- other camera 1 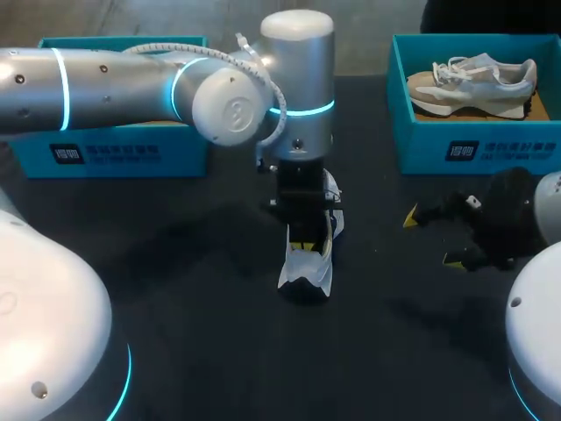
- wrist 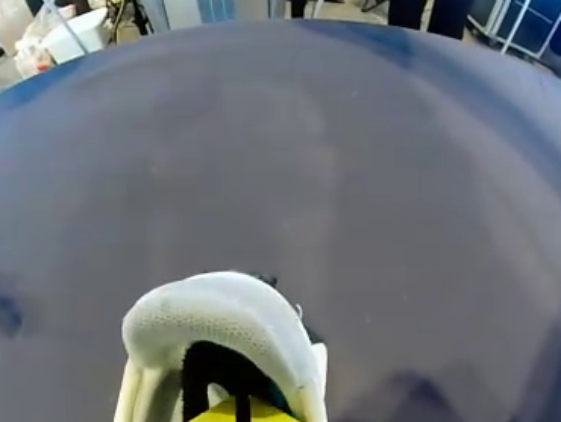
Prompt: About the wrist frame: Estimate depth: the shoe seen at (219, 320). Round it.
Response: 6cm

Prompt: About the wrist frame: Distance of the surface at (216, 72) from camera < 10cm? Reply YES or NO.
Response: NO

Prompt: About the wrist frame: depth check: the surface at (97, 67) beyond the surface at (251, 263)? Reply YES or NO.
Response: YES

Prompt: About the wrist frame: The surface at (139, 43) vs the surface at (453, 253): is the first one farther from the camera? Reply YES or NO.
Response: YES

